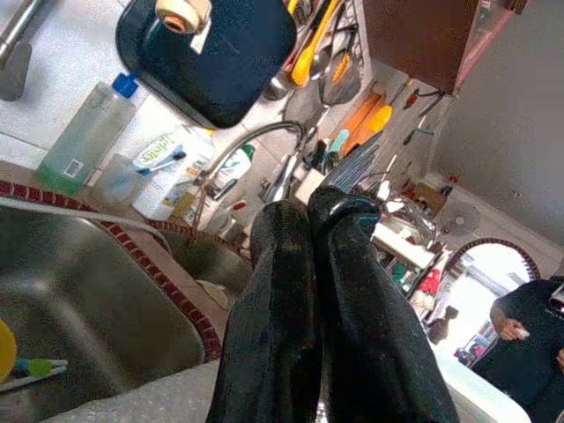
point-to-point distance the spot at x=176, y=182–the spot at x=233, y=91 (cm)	20
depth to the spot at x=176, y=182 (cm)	67
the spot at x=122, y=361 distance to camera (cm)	49
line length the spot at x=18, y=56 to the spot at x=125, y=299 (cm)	33
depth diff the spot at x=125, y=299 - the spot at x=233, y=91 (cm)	-15
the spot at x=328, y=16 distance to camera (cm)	79
